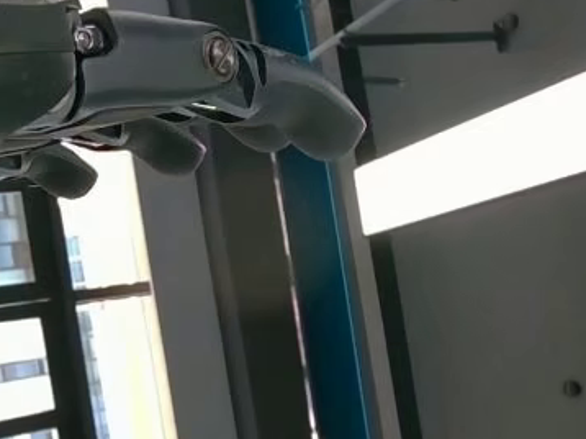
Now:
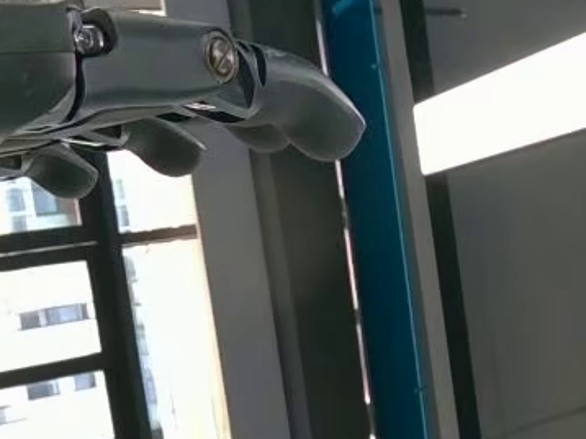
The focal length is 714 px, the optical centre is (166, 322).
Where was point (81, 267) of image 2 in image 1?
[35, 324]
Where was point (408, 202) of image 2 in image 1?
[353, 259]
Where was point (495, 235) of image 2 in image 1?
[439, 291]
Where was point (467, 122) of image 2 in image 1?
[406, 187]
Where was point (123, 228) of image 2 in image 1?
[78, 284]
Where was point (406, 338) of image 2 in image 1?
[354, 393]
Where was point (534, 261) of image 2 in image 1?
[476, 316]
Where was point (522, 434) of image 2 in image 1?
out of view
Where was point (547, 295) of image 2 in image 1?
[490, 350]
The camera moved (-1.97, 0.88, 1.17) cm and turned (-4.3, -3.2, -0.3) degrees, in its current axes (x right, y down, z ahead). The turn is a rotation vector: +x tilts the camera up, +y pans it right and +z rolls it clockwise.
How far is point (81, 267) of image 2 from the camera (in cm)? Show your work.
Same point in image 1: (35, 324)
Lens distortion: small
With the camera's turn undone = (35, 324) rotated by (4.3, 3.2, 0.3) degrees = (76, 270)
Parallax in x = 76 - 81 = -5 px, too small to triangulate
Depth by eye ≈ 273.0 cm
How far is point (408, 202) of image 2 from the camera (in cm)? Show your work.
Same point in image 1: (353, 259)
Lens distortion: small
With the camera's turn undone = (353, 259) rotated by (4.3, 3.2, 0.3) degrees = (399, 204)
Parallax in x = 399 - 408 = -9 px, too small to triangulate
Depth by eye ≈ 171.6 cm
